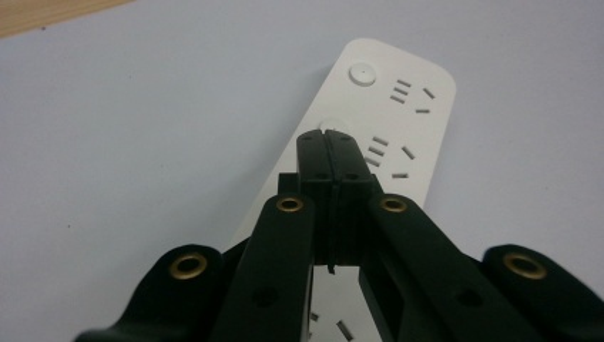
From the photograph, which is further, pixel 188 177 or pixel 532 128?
pixel 532 128

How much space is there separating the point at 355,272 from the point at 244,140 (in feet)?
0.323

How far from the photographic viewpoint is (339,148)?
10.0 centimetres

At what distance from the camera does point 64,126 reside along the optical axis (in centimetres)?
17.2

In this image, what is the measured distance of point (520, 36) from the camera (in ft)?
0.818

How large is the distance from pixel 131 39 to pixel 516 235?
267mm

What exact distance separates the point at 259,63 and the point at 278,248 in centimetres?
17.0

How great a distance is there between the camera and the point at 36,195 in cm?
15.3

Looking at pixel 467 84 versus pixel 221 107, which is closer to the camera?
pixel 221 107

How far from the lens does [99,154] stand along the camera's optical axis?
16.5 centimetres

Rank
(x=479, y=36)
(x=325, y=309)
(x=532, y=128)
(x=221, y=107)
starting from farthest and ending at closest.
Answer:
(x=479, y=36), (x=532, y=128), (x=221, y=107), (x=325, y=309)

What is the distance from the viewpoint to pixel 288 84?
0.200 m

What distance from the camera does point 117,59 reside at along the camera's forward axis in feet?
0.647

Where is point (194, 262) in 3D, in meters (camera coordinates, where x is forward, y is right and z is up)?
(0.063, -0.022, -0.019)

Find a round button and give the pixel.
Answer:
[331, 127]

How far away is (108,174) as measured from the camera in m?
0.161

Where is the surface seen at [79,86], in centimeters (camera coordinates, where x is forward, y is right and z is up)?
(18.5, -13.5, 5.1)

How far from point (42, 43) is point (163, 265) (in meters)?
0.221
